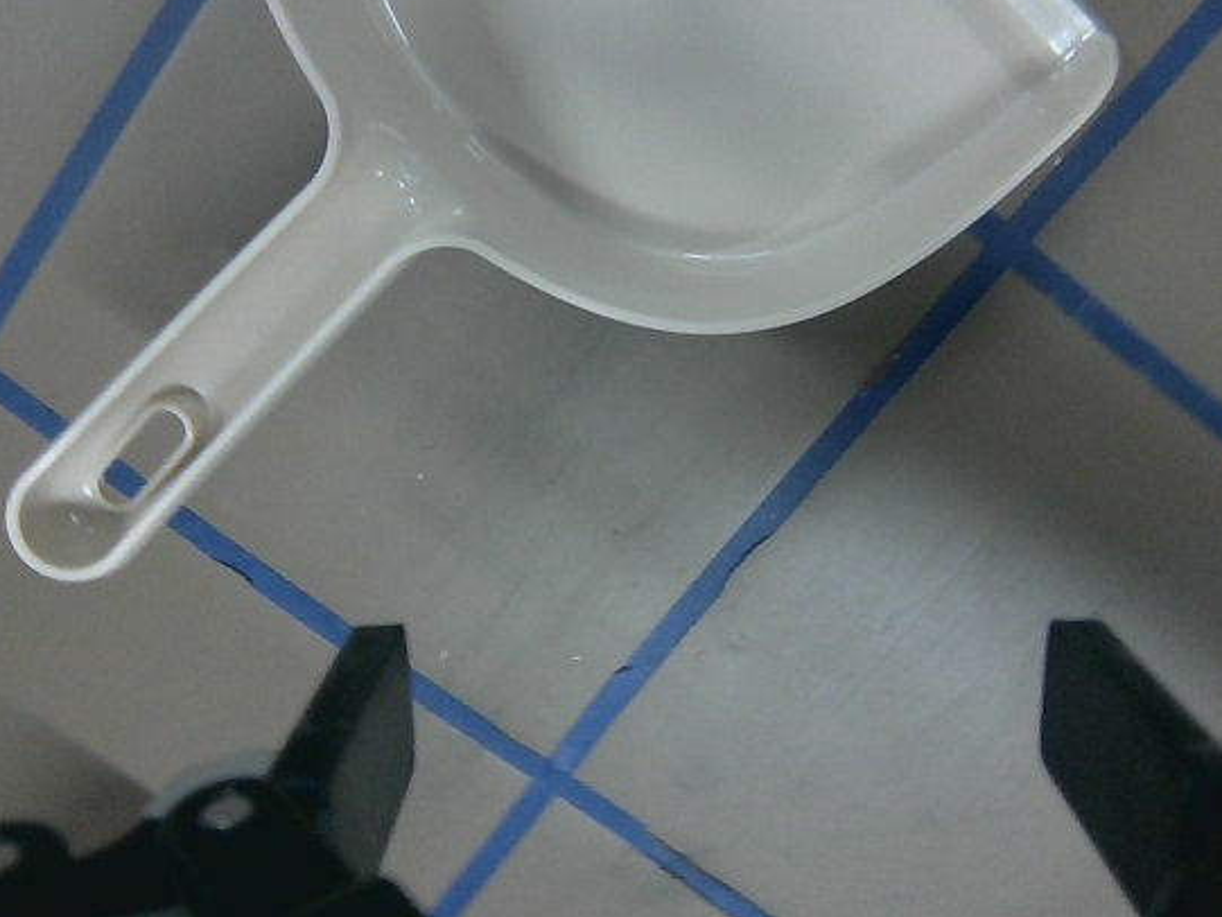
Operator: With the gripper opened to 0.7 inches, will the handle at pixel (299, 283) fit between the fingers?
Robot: No.
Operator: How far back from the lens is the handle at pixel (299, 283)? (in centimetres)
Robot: 26.2
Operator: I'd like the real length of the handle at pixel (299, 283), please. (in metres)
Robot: 0.129
